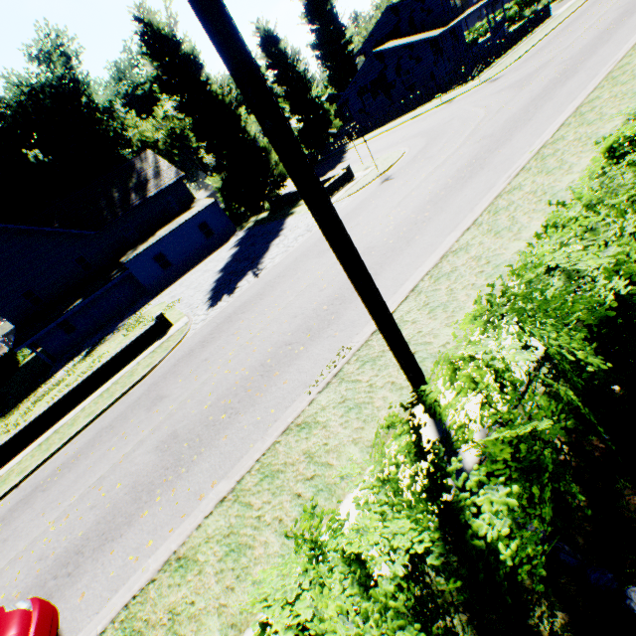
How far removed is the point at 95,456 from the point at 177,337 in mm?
5712

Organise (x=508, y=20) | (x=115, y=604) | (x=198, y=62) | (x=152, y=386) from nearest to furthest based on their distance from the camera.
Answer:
(x=115, y=604), (x=152, y=386), (x=198, y=62), (x=508, y=20)

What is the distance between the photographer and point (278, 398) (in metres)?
6.92

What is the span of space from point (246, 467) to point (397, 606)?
14.1ft

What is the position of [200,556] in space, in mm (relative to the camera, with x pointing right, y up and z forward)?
(-1762, -3561, 4758)

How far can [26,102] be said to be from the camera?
35531 mm

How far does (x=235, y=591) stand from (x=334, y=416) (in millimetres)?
2657

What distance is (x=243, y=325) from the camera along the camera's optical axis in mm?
11242

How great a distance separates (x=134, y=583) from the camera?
203 inches

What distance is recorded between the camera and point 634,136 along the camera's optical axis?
4.30m

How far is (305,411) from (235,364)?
399 cm

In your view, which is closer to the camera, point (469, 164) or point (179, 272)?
point (469, 164)

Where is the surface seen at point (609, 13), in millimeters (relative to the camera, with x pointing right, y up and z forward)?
(17384, 18154, 18953)

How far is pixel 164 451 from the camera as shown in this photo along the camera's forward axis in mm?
7680

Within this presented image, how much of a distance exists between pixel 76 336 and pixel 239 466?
32.6 meters

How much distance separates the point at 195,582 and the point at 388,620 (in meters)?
3.94

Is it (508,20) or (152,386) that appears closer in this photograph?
(152,386)

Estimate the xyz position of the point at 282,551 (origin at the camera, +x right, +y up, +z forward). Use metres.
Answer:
(-0.46, -3.04, 4.15)

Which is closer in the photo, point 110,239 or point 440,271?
point 440,271

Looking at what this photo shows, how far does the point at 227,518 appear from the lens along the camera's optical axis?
16.5 feet

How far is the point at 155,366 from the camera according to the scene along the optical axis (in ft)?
42.1

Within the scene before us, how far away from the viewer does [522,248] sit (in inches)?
248

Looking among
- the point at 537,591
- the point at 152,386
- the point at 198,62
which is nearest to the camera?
the point at 537,591
